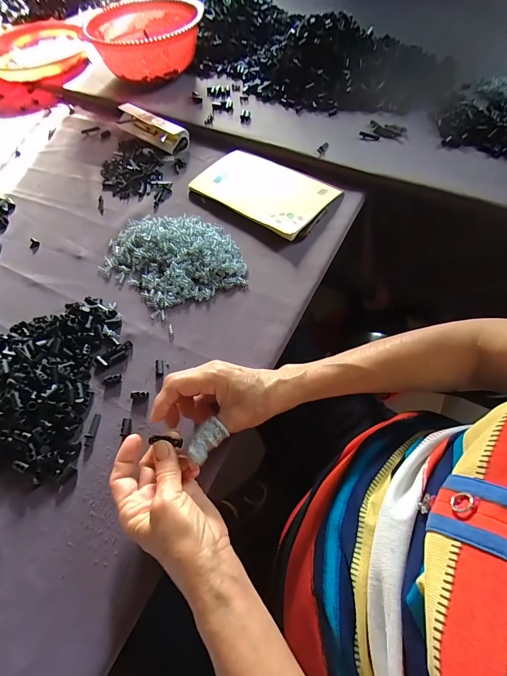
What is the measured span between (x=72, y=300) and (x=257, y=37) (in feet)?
2.50

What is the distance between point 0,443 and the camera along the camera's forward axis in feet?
1.07

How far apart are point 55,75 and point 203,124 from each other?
1.457 feet

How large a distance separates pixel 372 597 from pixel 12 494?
0.34 metres

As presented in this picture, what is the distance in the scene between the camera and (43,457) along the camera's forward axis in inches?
12.71

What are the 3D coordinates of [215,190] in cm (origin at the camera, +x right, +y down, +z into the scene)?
(-6.2, -23.9, 52.6)

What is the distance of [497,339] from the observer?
1.011 feet

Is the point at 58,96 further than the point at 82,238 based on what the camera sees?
Yes

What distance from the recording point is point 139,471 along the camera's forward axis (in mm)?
294

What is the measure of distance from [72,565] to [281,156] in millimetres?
614

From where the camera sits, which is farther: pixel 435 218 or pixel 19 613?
pixel 435 218

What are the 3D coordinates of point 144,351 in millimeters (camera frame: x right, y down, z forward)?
(-132, 16, 392)

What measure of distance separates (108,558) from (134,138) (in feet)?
2.23

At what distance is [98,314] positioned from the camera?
0.41 meters

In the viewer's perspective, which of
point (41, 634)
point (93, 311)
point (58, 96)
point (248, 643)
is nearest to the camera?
point (248, 643)

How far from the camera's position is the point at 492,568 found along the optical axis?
0.566ft

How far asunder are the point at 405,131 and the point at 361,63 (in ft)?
0.71

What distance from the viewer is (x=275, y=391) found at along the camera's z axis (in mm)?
302

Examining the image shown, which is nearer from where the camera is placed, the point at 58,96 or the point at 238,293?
the point at 238,293

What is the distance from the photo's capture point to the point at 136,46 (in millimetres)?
607

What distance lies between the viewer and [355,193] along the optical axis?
51.9 centimetres

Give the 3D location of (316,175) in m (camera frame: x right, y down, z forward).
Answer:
(0.106, -0.271, 0.544)

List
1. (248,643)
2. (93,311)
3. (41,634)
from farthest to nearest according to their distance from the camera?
(93,311) > (41,634) > (248,643)
